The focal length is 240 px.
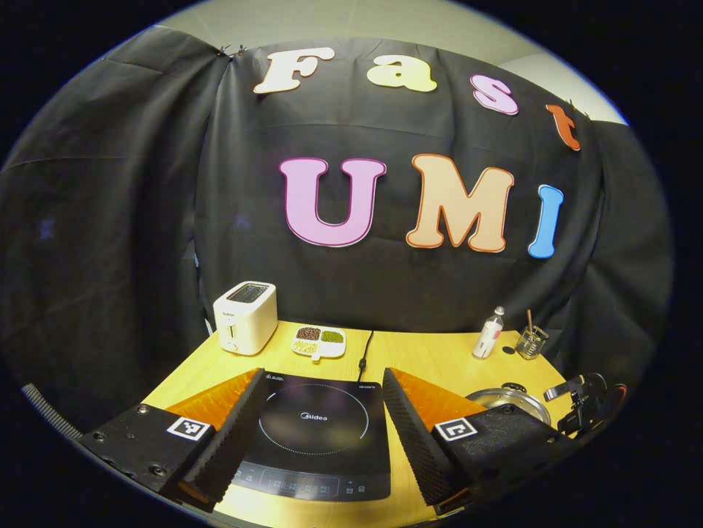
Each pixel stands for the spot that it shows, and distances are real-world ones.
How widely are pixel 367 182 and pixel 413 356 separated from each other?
580 millimetres

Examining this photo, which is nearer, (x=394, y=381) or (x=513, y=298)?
(x=394, y=381)

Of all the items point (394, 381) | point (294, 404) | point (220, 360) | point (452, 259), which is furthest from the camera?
point (452, 259)

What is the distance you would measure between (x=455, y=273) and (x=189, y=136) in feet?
3.427

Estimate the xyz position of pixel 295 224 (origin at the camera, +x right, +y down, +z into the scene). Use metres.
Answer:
(-0.165, -0.133, 0.671)

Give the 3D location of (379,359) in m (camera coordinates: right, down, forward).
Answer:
(0.084, 0.301, 0.602)

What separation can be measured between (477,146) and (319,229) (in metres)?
0.581

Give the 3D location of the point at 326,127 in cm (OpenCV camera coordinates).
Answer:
(-6.1, -46.0, 58.7)

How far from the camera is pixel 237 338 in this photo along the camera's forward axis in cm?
52.2

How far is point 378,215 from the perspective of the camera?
65.0 cm

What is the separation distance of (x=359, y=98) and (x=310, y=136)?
21.4cm

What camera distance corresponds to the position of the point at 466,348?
0.657 m

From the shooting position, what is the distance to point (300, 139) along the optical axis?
1.971 ft

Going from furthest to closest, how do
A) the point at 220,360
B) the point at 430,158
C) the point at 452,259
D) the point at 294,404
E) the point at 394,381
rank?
1. the point at 452,259
2. the point at 430,158
3. the point at 220,360
4. the point at 294,404
5. the point at 394,381

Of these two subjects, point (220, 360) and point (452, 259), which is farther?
point (452, 259)

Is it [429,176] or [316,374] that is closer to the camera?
[316,374]

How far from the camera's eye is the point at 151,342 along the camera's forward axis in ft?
1.807

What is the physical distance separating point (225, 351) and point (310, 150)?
70.2 cm

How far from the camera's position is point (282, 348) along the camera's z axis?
0.607m

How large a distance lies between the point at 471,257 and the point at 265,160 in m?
0.727

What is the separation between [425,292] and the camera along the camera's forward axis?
71.3cm

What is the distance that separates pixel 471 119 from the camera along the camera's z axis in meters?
0.536

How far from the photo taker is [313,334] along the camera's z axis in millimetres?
682
